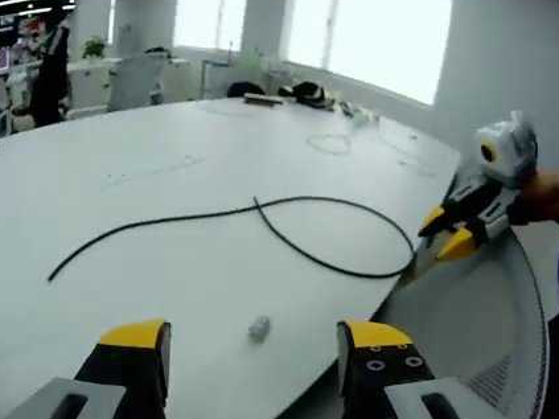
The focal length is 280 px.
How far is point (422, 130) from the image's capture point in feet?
6.72

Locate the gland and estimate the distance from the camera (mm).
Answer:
(259, 328), 342 mm

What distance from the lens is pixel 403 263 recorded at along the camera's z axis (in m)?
0.53

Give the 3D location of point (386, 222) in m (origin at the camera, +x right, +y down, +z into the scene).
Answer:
(0.260, 0.033, 0.643)

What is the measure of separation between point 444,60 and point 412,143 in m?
1.04

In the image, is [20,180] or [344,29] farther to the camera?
[344,29]

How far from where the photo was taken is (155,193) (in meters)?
0.56

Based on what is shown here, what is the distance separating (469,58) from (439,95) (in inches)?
17.18

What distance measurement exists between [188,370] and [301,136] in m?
0.94

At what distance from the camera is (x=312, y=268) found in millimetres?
470

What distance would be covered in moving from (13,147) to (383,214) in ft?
3.83

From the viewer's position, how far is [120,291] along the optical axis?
1.120ft

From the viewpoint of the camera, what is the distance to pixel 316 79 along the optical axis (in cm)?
245.5

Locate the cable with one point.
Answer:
[262,209]

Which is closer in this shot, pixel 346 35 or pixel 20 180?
pixel 20 180

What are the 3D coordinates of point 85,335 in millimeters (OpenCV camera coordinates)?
(-242, 165, 267)

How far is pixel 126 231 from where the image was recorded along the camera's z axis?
44.4cm

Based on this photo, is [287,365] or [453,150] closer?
[287,365]

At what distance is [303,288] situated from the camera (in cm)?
42.8
